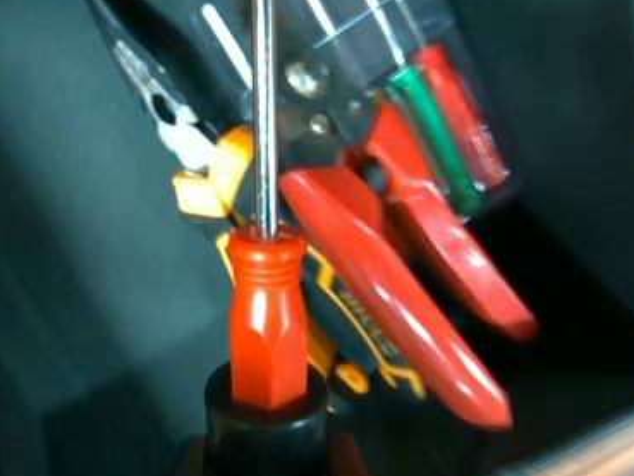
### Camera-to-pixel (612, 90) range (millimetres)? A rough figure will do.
146 millimetres

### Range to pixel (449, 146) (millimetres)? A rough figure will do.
197 millimetres

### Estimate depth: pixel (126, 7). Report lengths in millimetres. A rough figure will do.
168 millimetres

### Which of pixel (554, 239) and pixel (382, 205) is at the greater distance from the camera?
pixel (554, 239)

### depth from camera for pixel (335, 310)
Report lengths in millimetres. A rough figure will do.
194 millimetres

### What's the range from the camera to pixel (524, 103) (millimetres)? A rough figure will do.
183 millimetres

